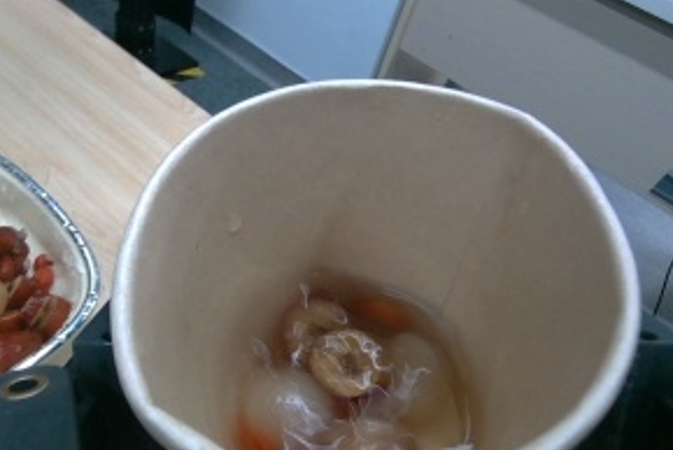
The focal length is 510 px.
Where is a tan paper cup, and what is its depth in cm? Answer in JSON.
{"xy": [392, 183], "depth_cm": 11.1}
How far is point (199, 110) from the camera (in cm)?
53.5
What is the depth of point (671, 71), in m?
1.088
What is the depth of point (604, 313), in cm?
7.0
